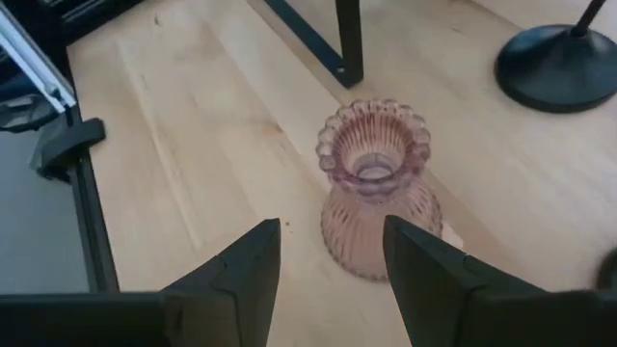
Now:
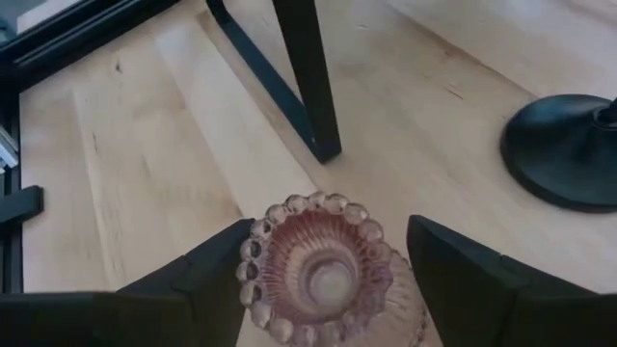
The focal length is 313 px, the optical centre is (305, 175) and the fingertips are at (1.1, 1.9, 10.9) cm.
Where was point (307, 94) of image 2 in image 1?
[343, 31]
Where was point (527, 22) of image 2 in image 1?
out of view
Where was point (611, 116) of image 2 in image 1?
[581, 31]
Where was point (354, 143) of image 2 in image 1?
[374, 72]
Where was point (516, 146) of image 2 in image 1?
[505, 67]
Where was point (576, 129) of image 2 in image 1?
[554, 46]
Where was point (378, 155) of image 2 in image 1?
[394, 81]
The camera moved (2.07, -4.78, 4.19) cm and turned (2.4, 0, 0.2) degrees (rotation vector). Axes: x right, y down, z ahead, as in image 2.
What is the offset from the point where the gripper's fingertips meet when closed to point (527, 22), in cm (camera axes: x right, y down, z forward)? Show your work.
Match in image 1: out of view, so can't triangulate
Estimated depth ≈ 21.1 cm
Right of the camera ≈ 15.2 cm
Down from the camera ≈ -10.4 cm
Offset = (right, down, depth) − fingertips = (15.2, -10.4, 21.1) − (1.1, 1.9, 10.9) = (14.1, -12.3, 10.2) cm
Would closing now pinch that exact spot? no
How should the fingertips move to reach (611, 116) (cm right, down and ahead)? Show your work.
Match in image 1: (581, 31)
Lens distortion: small
Without the rotation = (581, 31) rotated by (-2.4, 0, -0.2) degrees = (576, 46)
Parallax in y = 46 − 116 = -70 px
Pixels from centre = 46 − 175 = -129 px
Depth = (focal length × move down − pixels from centre × move ahead) / parallax = (313 × (-4.78) − (-129) × 4.19) / (-70) = (-1496.14 − (-540.51)) / (-70) = -955.63 / (-70) = 13.7 cm
Right of the camera ≈ 13.6 cm
Down from the camera ≈ -2.6 cm
Offset = (right, down, depth) − fingertips = (13.6, -2.6, 13.7) − (1.1, 1.9, 10.9) = (12.5, -4.5, 2.8) cm
Would closing now pinch that exact spot? no
